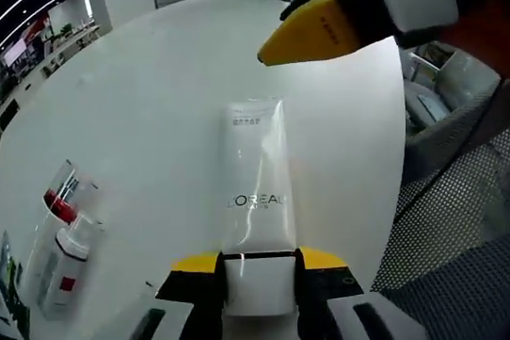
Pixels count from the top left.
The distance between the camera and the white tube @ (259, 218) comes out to five inches.
